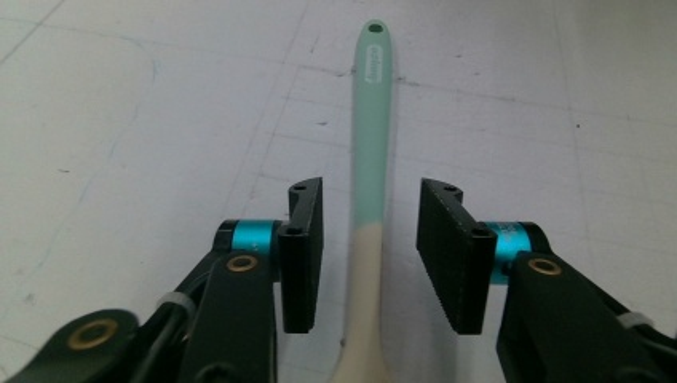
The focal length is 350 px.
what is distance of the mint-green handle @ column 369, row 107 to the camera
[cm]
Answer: Approximately 14.5 cm
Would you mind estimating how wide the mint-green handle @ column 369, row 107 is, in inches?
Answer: Approximately 0.6 in
